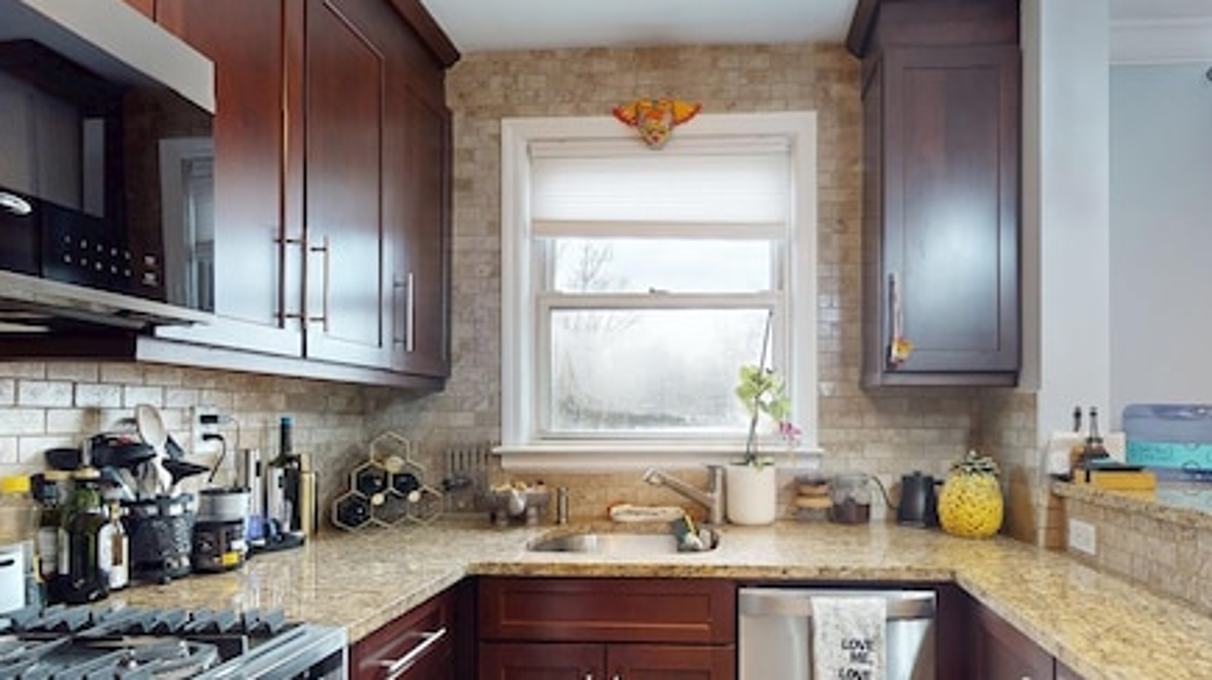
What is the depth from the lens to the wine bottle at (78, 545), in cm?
145.3
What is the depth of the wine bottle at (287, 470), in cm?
214.8
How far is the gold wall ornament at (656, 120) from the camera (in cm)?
259.7
